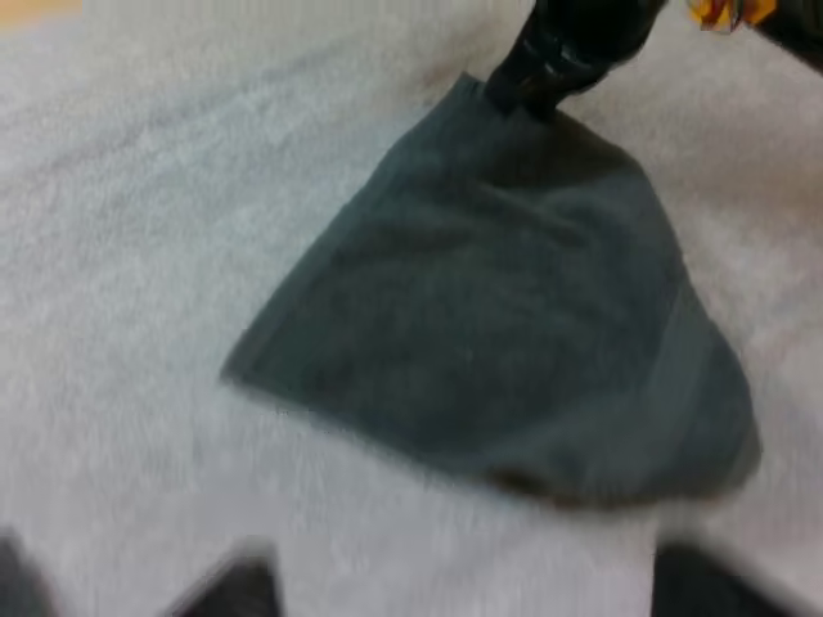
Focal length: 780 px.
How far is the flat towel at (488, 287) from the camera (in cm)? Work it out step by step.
Actual size ≈ 23.2 cm
Opposite edges: (335, 220), (750, 402)
Size in pixels = √((750 − 335)² + (402 − 220)²) = 453 px
Depth = focal length × actual size ÷ size in pixels = 780 × 23.2 ÷ 453 = 39.9 cm
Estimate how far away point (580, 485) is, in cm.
34.6
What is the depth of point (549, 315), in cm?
41.9
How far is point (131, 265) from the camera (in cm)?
39.1
